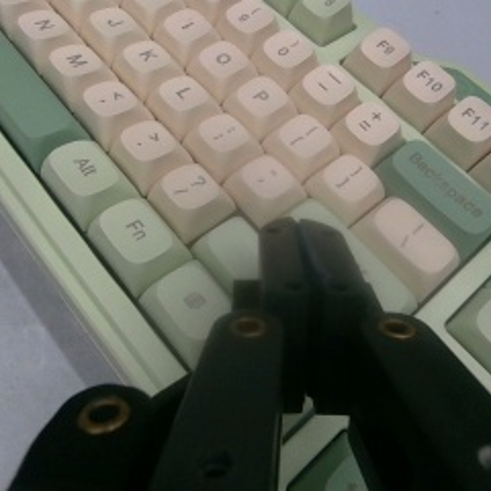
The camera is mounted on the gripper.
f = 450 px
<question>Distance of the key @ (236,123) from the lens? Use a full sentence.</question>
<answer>In camera coordinates, the key @ (236,123) has a depth of 5.1 inches.</answer>
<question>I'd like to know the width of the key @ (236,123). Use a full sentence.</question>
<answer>The estimated width of the key @ (236,123) is 0.6 inches.</answer>
